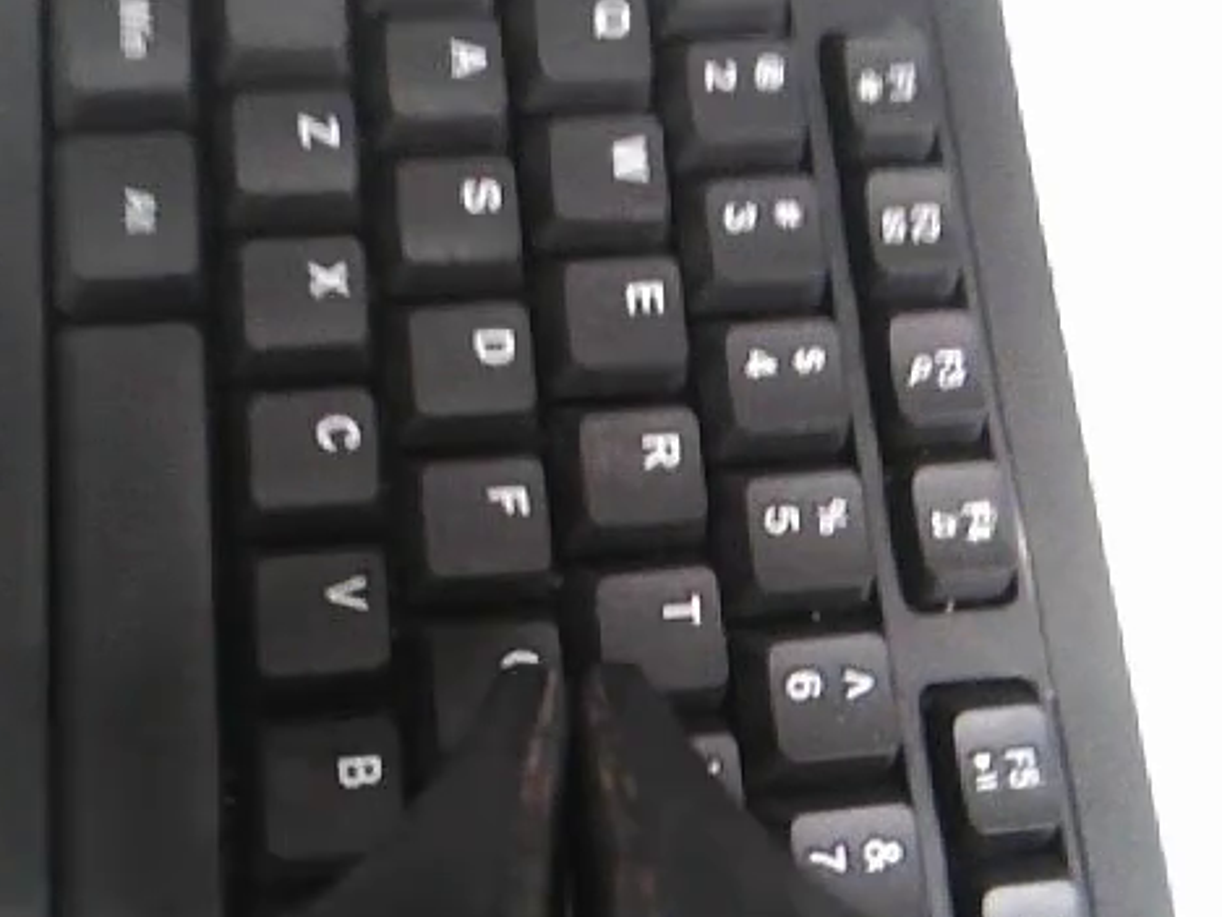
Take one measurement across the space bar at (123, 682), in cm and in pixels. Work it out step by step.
True size ≈ 1.7 cm
Opposite edges: (59, 684), (216, 680)
Size in the image = √((216 - 59)² + (684 - 680)²) = 157 px
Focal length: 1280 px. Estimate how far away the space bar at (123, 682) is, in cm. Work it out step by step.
Distance from the camera = focal length · true size / size in the image = 1280 · 1.7 / 157 = 13.9 cm
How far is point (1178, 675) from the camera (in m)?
0.176
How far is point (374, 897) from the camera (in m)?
0.075
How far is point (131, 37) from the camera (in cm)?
15.7
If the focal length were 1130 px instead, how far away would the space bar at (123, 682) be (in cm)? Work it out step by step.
Distance from the camera = focal length · true size / size in the image = 1130 · 1.7 / 157 = 12.2 cm
